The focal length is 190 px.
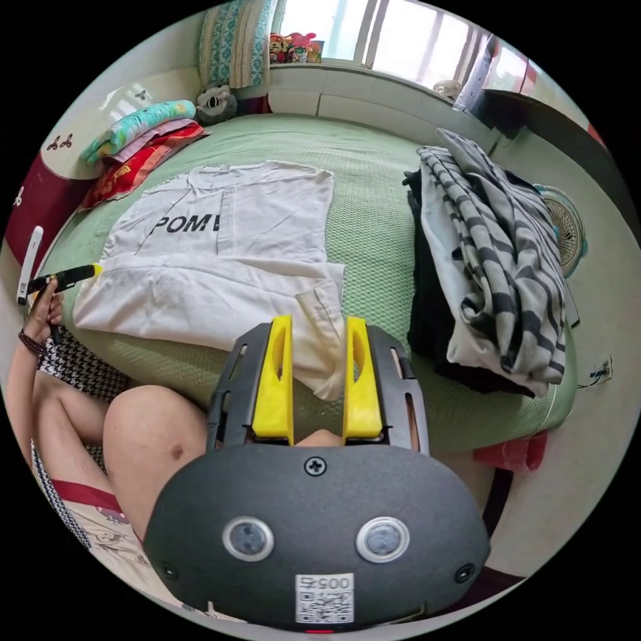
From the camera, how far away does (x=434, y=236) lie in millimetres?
160

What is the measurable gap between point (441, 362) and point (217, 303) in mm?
252

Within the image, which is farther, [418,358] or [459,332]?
[418,358]

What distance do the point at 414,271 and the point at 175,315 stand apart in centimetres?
35.4

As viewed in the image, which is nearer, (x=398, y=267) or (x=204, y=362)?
(x=204, y=362)

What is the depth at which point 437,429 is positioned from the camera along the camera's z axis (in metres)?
0.19

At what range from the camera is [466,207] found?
4.45 inches

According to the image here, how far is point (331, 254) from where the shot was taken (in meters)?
0.27

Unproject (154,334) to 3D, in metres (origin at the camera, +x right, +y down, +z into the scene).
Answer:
(-0.232, 0.012, 0.195)

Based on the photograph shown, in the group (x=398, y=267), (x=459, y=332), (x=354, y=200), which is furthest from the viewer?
(x=354, y=200)

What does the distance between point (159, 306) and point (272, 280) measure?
176 millimetres

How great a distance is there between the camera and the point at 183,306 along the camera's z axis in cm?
21.0

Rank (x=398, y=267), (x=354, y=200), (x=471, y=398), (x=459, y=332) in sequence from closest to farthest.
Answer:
(x=459, y=332), (x=471, y=398), (x=398, y=267), (x=354, y=200)

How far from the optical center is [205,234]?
10.21 inches

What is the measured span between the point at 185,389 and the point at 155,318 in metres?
0.11

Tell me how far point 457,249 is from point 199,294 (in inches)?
11.68

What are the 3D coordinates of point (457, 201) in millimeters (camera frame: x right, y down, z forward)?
(126, -117, 124)

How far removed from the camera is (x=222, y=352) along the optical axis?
197mm

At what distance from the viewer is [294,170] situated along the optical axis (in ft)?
1.15

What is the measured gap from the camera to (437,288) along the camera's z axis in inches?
6.43

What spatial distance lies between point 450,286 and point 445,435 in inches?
7.96

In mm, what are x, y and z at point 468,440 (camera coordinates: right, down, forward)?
(222, 174, 201)
